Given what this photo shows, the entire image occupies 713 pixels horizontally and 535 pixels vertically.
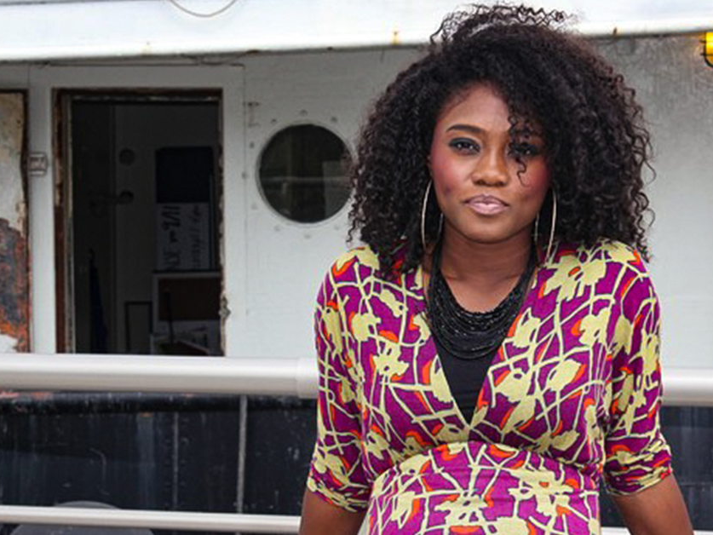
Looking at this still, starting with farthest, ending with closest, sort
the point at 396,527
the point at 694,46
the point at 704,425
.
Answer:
the point at 694,46 > the point at 704,425 > the point at 396,527

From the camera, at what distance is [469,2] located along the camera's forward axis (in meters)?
5.79

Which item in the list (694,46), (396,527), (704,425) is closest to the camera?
(396,527)

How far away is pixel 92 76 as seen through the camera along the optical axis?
6843mm

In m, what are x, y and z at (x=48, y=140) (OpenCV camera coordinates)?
(-1.57, -0.65, 6.89)

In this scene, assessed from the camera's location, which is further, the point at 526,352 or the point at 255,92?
the point at 255,92

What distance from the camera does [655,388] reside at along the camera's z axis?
5.72 feet

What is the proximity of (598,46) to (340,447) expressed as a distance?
470 cm

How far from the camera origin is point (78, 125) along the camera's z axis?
9.69 m

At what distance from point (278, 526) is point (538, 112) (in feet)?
4.70

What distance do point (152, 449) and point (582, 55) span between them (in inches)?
145

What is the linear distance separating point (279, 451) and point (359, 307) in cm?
338

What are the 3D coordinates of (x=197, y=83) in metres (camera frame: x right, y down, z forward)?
(-0.80, -0.93, 6.76)

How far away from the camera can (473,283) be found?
1.73 metres

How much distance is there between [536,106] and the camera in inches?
66.9

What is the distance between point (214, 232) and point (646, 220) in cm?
543

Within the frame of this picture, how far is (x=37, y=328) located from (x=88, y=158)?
3.50 m

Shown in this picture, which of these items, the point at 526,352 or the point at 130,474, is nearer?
the point at 526,352

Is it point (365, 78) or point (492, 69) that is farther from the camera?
point (365, 78)

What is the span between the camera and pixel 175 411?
203 inches

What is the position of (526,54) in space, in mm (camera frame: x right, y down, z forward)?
(219, -275, 1725)

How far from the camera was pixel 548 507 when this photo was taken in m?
1.55

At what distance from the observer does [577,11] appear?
5455mm
